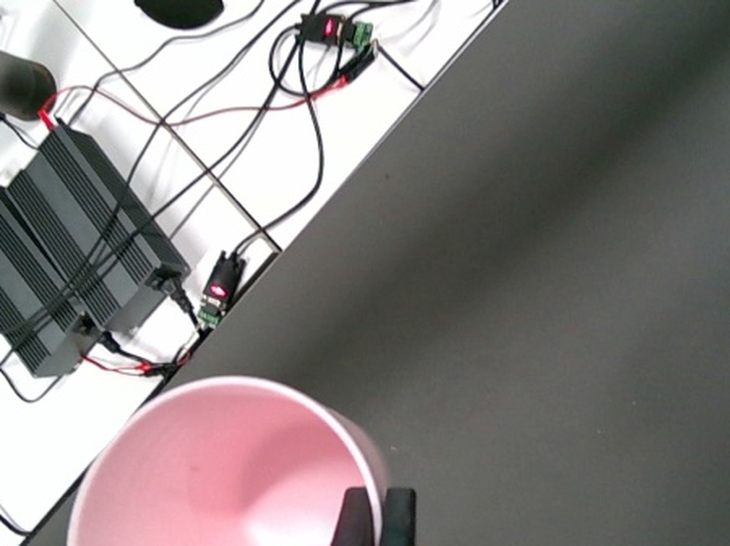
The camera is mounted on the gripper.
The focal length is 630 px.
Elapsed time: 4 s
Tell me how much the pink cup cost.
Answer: I can't tell the cup's price from a photo.
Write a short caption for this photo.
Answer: Gripper holding a pink cup near wired electronics
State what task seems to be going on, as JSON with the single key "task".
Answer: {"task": "gripping a pink cup by its rim, perhaps to move it"}
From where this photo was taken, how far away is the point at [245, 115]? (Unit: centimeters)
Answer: The point at [245, 115] sits about 77.0 centimeters away.
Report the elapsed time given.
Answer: 4 s
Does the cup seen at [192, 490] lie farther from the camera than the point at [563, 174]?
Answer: No.
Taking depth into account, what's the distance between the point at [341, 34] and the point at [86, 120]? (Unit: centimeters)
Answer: About 37.5 centimeters, straight-line.
